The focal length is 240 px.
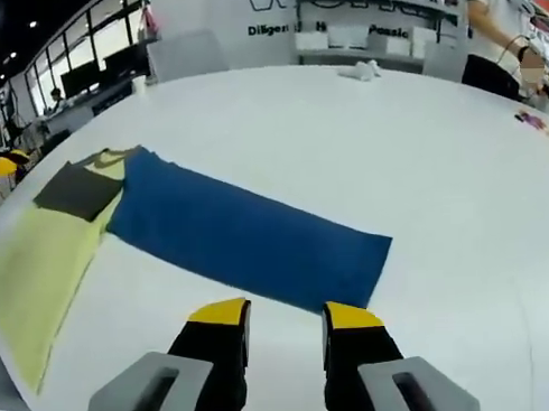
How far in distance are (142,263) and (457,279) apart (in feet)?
0.978

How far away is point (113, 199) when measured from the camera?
0.288m

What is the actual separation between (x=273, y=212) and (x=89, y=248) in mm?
230

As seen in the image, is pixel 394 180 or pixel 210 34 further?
pixel 210 34

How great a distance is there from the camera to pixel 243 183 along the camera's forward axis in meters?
0.288

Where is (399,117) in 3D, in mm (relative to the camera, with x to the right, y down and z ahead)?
(249, -174, 402)

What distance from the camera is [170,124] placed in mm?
482

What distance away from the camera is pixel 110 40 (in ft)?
8.429

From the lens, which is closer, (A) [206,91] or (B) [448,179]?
(B) [448,179]

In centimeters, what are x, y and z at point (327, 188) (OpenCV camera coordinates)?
(6.1, -1.9, 26.5)

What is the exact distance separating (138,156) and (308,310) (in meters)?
0.380

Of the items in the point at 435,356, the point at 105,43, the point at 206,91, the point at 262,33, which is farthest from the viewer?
the point at 105,43

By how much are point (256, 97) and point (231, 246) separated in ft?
1.480

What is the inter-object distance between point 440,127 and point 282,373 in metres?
0.480

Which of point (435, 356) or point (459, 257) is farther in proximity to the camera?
point (459, 257)

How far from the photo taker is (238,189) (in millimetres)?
278

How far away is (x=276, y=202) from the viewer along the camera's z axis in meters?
0.256

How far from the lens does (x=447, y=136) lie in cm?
33.9

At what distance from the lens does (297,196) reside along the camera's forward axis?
260 millimetres

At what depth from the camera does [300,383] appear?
0.407 feet

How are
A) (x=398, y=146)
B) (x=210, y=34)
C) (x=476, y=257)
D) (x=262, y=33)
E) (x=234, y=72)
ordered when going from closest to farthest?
(x=476, y=257), (x=398, y=146), (x=234, y=72), (x=210, y=34), (x=262, y=33)

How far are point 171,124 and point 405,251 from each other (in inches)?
20.01

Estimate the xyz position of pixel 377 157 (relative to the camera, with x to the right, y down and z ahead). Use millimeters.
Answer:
(142, -66, 302)
